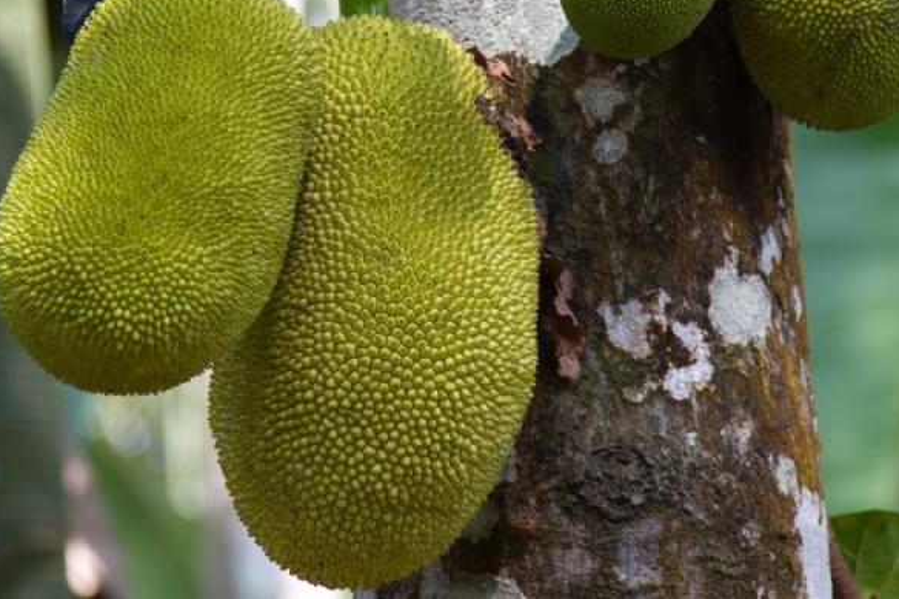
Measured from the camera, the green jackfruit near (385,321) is 1.43 m away.
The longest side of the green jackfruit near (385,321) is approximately 0.32 m.
